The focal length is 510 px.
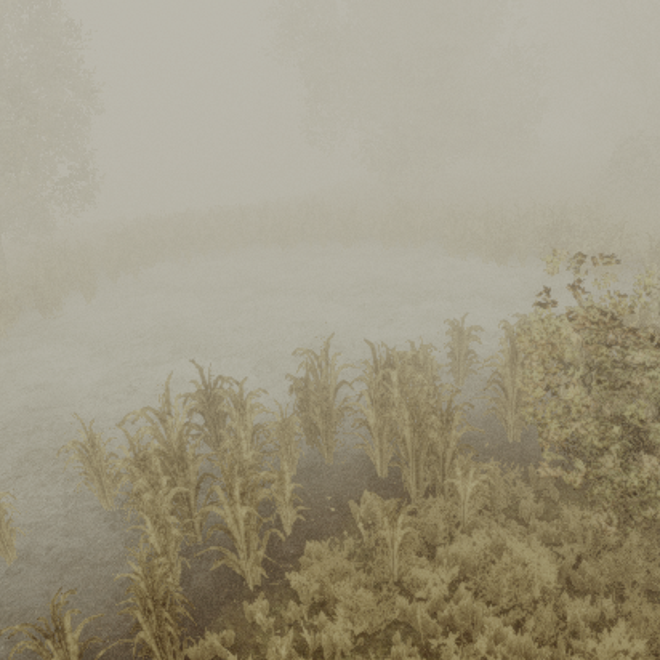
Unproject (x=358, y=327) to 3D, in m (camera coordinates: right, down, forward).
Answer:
(0.71, -0.05, 14.23)

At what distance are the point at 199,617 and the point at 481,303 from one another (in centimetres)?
1179

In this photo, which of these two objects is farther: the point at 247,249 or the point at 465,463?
the point at 247,249

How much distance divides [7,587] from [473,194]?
31054 millimetres

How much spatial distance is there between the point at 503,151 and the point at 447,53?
8.45 metres

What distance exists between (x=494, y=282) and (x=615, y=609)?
40.0 ft

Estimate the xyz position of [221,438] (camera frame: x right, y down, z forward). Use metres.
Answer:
(-1.85, 1.83, 8.47)

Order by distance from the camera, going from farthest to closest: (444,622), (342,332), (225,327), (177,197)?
(177,197), (225,327), (342,332), (444,622)

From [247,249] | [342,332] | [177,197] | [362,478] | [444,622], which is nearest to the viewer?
[444,622]

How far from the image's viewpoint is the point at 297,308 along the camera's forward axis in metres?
16.2

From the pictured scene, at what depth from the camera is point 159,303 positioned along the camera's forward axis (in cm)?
1777

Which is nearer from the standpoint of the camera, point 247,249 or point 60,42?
point 60,42

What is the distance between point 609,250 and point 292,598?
13.8m

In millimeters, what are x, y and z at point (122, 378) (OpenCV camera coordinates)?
(-5128, 1207, 12165)

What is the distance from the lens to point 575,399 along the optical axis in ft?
19.2

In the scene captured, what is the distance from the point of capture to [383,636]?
18.0 ft

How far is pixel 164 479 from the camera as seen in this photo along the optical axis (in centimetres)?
616

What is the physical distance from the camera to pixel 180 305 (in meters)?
17.4

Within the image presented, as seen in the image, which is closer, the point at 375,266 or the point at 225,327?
the point at 225,327

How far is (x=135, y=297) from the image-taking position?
18.7 meters

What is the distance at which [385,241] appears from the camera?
71.5 ft

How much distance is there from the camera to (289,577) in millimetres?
5734
